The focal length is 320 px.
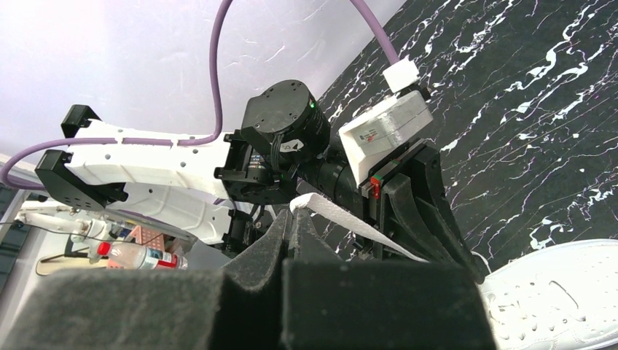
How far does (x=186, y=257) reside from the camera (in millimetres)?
925

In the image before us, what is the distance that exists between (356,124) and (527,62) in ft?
1.352

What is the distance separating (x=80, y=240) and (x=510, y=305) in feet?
4.986

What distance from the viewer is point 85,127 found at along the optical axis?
0.361 m

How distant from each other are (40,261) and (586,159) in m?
2.988

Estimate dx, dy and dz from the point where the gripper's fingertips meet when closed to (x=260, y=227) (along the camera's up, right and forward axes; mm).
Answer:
(-95, -104, 571)

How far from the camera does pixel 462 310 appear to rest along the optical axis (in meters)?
0.030

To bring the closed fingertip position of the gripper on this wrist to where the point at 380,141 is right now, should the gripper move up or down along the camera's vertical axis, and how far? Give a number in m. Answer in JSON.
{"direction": "up", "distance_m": 0.043}

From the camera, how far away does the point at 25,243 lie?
2.248m

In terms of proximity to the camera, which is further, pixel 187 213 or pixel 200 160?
pixel 187 213

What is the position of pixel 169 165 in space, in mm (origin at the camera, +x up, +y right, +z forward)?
(13, -150, 337)

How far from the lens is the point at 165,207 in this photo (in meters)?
0.484

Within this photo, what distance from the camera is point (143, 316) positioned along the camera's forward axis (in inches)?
1.17

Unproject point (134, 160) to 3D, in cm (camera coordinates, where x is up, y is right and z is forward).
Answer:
(1.9, -18.9, 33.9)

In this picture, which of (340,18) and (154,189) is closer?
(154,189)

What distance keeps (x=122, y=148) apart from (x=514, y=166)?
0.491 meters

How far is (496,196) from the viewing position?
16.71 inches

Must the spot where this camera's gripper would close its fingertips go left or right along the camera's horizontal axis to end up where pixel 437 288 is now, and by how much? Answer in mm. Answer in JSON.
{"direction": "right", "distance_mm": 21}

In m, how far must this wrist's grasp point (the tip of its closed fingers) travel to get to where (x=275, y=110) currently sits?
0.135

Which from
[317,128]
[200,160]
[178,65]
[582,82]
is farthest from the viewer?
[178,65]

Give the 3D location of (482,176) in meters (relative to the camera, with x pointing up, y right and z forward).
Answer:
(0.003, 0.247, 0.447)

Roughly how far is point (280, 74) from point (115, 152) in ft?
1.697

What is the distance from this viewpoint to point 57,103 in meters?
0.653

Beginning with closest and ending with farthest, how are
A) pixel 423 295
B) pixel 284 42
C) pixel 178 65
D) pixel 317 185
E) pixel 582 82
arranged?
pixel 423 295, pixel 317 185, pixel 582 82, pixel 178 65, pixel 284 42

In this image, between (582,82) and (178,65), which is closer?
(582,82)

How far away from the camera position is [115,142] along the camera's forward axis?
347 mm

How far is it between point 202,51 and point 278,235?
69.6cm
